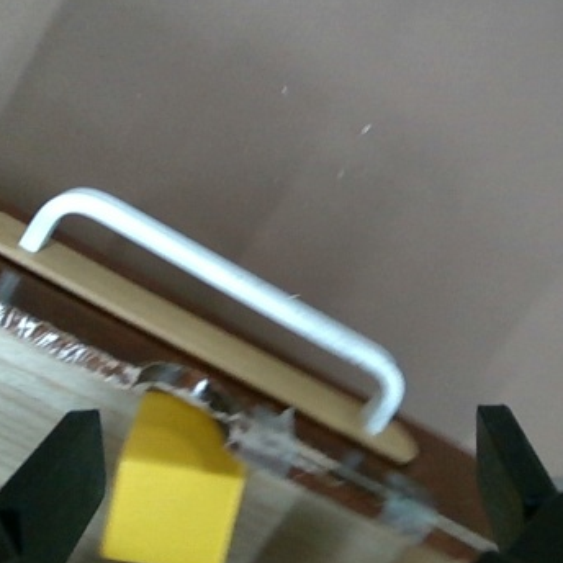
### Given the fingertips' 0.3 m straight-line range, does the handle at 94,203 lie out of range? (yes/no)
No

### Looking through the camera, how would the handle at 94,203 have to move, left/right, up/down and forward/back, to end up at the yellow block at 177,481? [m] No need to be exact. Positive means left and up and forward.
[-0.03, -0.11, 0.00]

